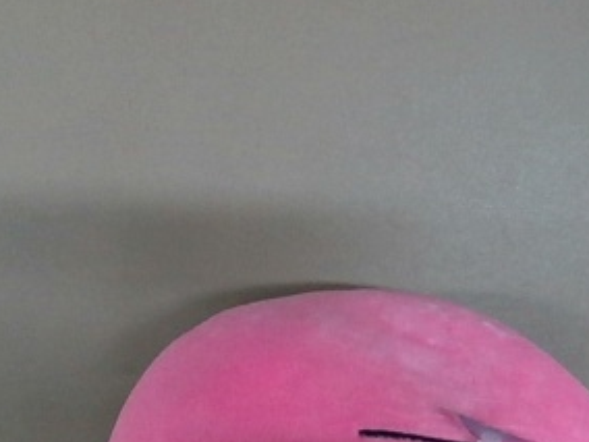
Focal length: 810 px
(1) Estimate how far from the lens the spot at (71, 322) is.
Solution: Roughly 34.8 centimetres
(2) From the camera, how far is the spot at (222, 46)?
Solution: Roughly 34.3 centimetres
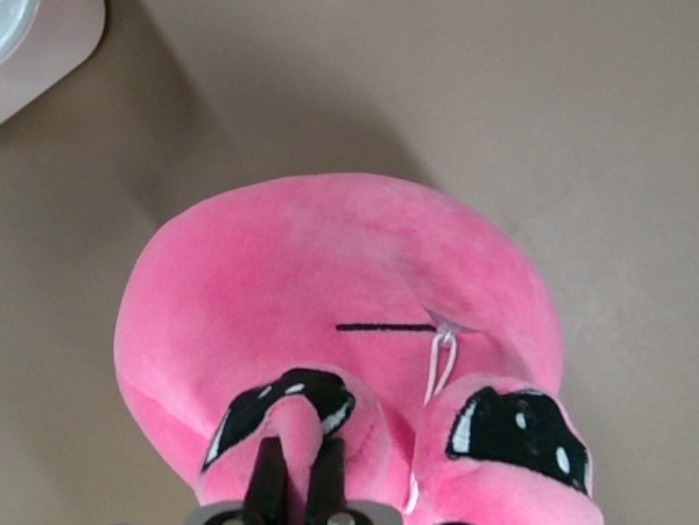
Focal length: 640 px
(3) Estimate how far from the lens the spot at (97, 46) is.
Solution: Roughly 47.1 centimetres
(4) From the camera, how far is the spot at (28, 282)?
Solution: Roughly 50.9 centimetres
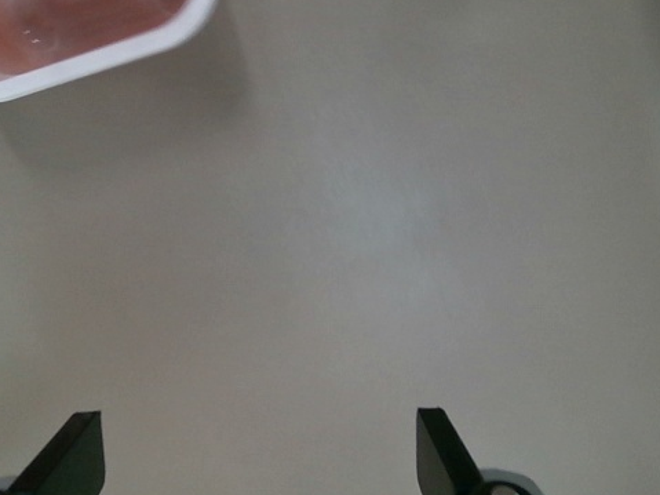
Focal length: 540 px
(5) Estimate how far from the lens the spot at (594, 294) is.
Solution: Roughly 63.3 centimetres
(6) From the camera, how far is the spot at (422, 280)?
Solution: Roughly 60.3 centimetres
